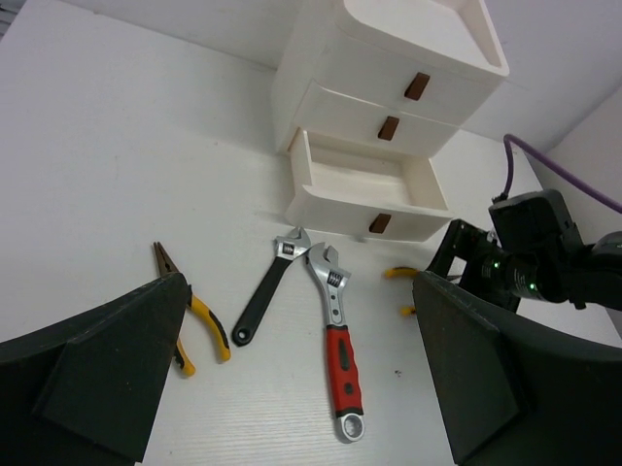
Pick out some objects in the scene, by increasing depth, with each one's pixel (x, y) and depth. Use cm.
1. red adjustable wrench: [346, 392]; 43.5 cm
2. yellow black pliers: [165, 266]; 43.5 cm
3. white drawer box: [437, 60]; 48.2 cm
4. black adjustable wrench: [290, 248]; 51.1 cm
5. white drawer box: [324, 112]; 53.5 cm
6. yellow black pliers: [405, 272]; 57.3 cm
7. white drawer box: [341, 187]; 62.4 cm

